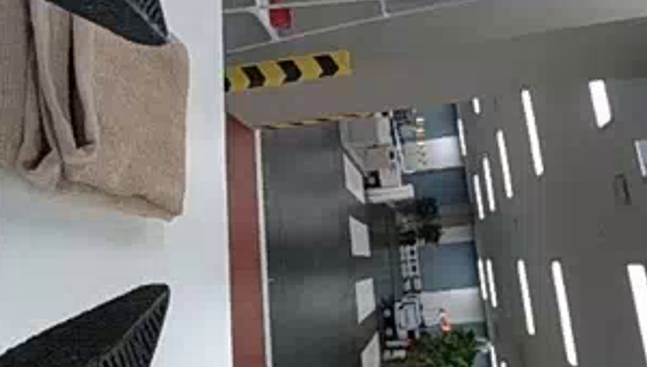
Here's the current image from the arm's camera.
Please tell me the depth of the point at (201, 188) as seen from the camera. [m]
It's 0.584 m away.
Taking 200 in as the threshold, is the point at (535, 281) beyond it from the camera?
Yes.
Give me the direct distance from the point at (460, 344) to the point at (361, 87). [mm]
Roughly 7530 mm in a straight line.
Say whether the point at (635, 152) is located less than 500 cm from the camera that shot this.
Yes.
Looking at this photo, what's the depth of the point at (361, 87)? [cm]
About 254.6 cm from the camera.
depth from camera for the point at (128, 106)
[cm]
Its depth is about 39.5 cm.
